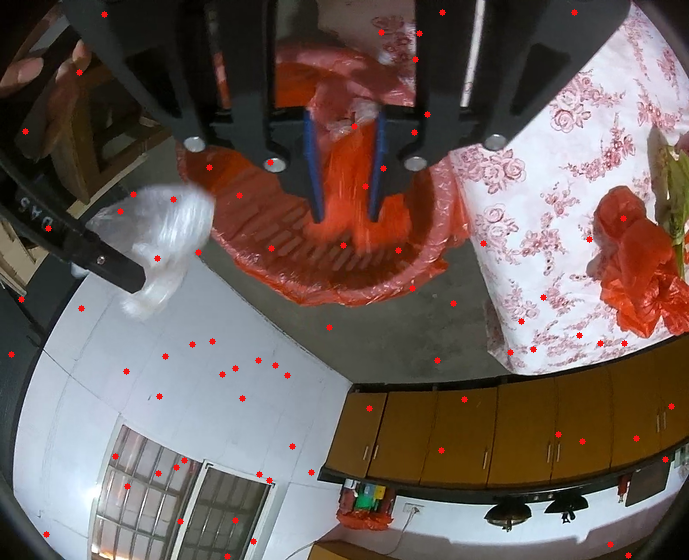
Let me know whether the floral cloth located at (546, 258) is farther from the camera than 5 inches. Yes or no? yes
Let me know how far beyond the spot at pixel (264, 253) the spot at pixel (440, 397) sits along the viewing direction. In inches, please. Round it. 48 inches
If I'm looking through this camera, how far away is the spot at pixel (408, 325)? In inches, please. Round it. 49 inches
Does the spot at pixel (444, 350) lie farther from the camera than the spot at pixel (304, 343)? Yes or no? no
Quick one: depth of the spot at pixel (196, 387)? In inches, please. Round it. 45 inches
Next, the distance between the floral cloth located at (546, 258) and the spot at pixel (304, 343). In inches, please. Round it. 65 inches
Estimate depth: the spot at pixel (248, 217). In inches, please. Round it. 13 inches
